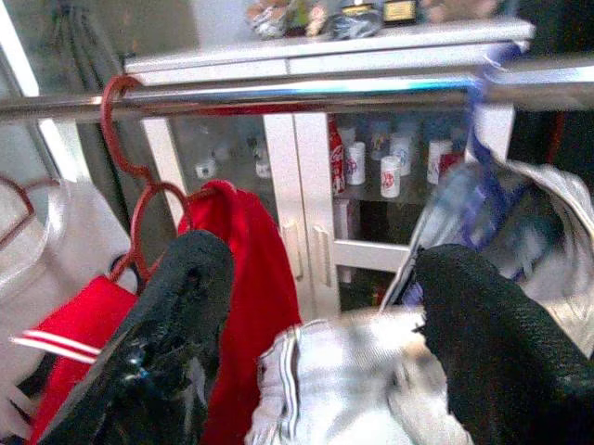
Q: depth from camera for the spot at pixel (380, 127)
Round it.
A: Its depth is about 82 cm.
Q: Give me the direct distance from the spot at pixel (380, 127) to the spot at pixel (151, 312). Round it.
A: I get 81 cm.
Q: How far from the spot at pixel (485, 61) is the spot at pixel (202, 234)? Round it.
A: That's roughly 16 cm.
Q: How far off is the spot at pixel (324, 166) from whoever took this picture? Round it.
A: 76 cm.
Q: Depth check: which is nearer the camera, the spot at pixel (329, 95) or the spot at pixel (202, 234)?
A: The spot at pixel (202, 234) is nearer.
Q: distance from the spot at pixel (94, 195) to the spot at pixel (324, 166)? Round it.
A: That's roughly 43 cm.
